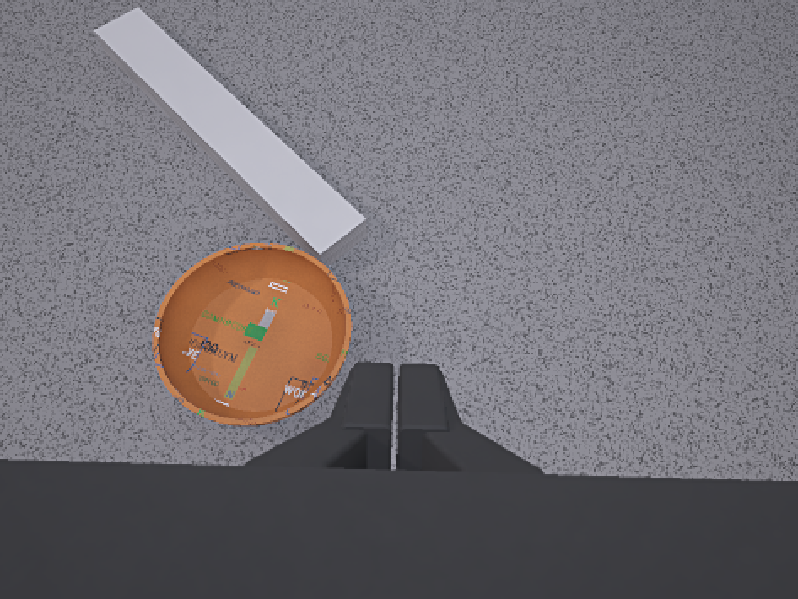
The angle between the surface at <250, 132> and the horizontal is 0°.
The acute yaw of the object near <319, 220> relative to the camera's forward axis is 47°.
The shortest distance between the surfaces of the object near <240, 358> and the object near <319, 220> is 0.5 centimeters.
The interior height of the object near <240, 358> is 1.7 centimeters.
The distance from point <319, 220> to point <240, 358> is 7.5 centimeters.
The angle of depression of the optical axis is 65°.
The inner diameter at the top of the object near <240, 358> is 7.9 centimeters.
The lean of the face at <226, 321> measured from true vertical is 90°.
